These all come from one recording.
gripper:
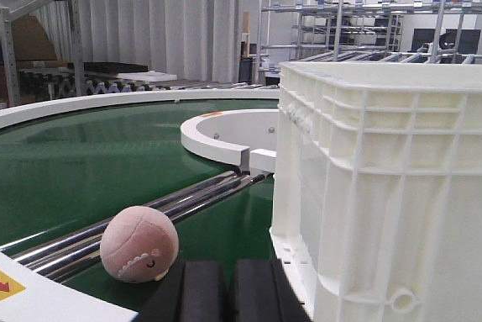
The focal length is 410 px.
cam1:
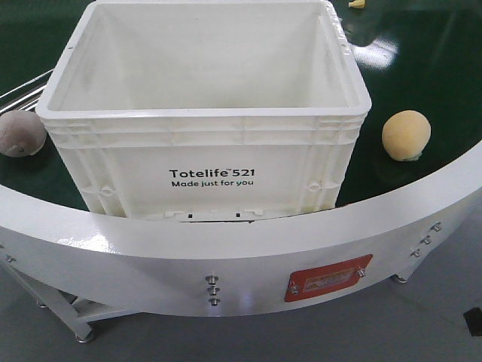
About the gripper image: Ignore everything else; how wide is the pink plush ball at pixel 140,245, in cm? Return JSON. {"result_cm": 8.2}
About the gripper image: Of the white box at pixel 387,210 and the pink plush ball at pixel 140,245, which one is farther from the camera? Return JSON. {"result": "pink plush ball"}
